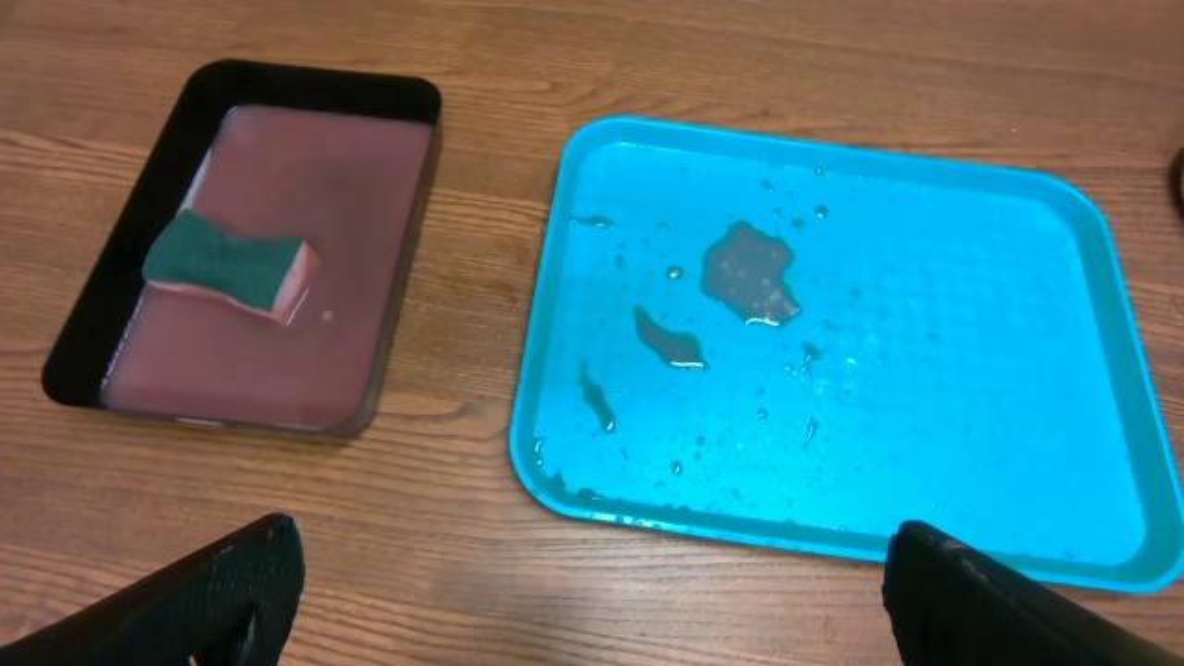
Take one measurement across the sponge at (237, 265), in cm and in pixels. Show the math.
True size ~ 9.7 cm
Edge pixels: (156, 241), (308, 286)
Apparent size = sqrt((308 - 156)**2 + (286 - 241)**2) = 159 px
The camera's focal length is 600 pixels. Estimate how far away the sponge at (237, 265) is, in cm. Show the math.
Depth = focal length * true size / apparent size = 600 * 9.7 / 159 = 36.6 cm
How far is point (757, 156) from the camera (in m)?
0.466
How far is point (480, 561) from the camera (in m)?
0.344
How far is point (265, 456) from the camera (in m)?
0.363
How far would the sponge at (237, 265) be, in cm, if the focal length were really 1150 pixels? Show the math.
Depth = focal length * true size / apparent size = 1150 * 9.7 / 159 = 70.2 cm
